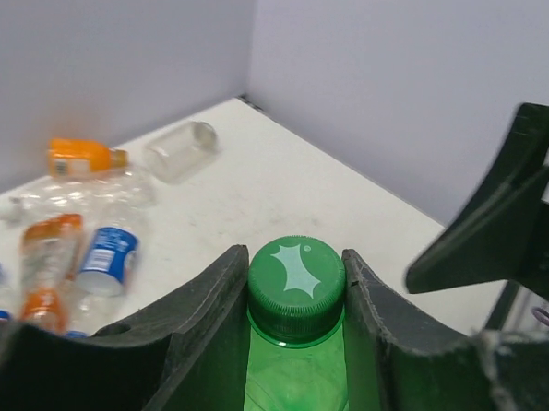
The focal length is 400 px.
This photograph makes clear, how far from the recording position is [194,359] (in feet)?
0.245

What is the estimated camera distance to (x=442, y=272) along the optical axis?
0.196m

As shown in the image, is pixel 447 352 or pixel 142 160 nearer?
pixel 447 352

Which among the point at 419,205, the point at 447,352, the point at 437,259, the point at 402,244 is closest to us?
the point at 447,352

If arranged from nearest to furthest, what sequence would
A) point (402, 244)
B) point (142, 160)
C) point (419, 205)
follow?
point (402, 244)
point (142, 160)
point (419, 205)

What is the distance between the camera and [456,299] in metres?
0.625

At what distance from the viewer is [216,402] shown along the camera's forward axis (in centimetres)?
9.0

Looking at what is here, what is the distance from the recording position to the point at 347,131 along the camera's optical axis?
2.810ft

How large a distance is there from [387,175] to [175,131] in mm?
449

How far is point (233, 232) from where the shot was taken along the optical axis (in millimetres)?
665

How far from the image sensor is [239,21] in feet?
2.792

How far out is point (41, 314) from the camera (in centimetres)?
47.1

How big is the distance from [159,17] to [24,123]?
0.277 meters

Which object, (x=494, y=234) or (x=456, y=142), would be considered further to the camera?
(x=456, y=142)

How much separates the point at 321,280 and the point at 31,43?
2.069 ft

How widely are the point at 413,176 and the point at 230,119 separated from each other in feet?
1.365

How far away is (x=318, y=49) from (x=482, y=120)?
13.82 inches

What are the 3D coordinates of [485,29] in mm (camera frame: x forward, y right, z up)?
(591, 328, 274)

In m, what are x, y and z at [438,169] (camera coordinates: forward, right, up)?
(0.753, 0.321, 0.071)

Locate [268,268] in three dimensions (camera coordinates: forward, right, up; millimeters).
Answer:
(117, -1, -18)

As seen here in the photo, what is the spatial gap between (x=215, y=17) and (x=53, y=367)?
852 millimetres

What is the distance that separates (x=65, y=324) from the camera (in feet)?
1.641

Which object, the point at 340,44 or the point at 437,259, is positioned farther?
the point at 340,44
